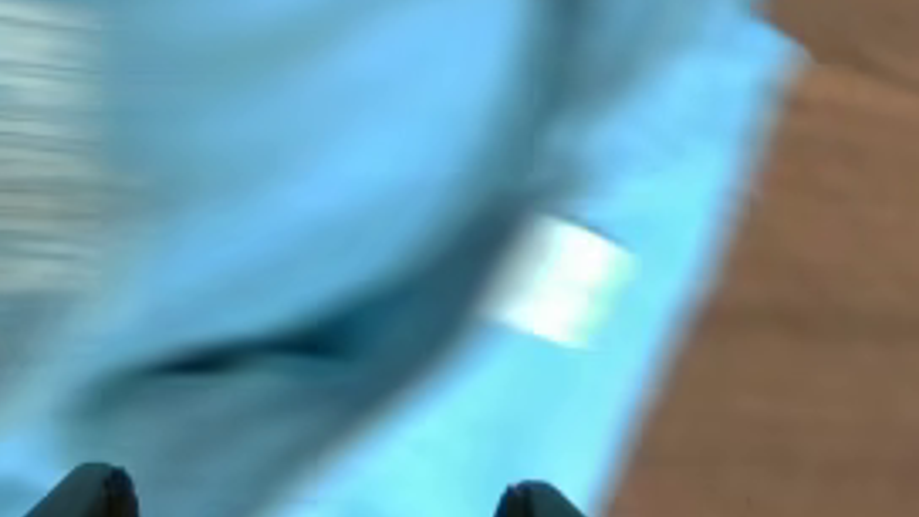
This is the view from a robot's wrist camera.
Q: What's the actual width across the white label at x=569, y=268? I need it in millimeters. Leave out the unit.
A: 29
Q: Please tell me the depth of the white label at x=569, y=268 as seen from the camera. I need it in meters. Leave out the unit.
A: 0.261
